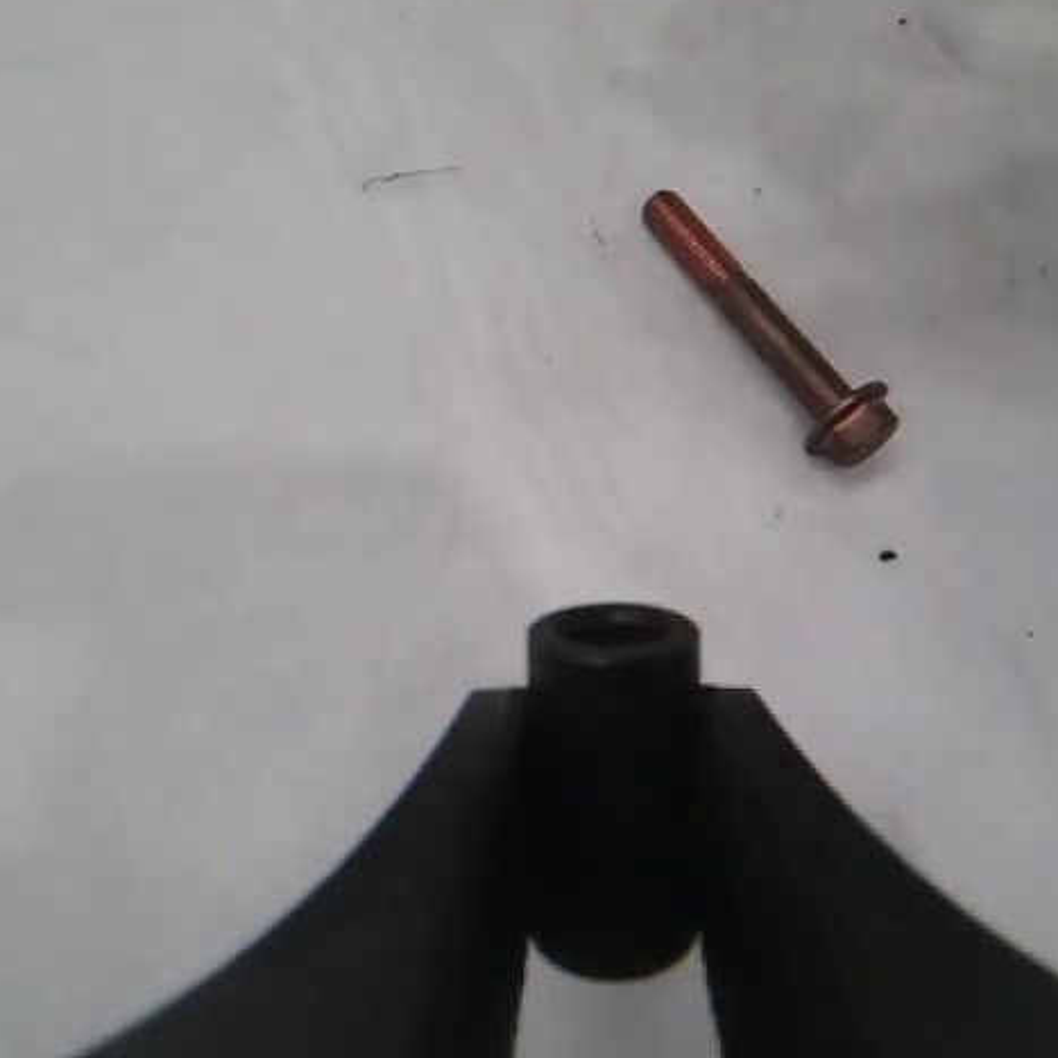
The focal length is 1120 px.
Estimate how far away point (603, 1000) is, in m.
0.169
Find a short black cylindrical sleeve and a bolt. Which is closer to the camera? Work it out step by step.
Short black cylindrical sleeve: at (615, 809), depth ≈ 10.4 cm
Bolt: at (766, 327), depth ≈ 22.7 cm
Comparison: 10.4 < 22.7
Closer: short black cylindrical sleeve
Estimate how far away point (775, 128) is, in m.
0.266
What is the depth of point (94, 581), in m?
0.181
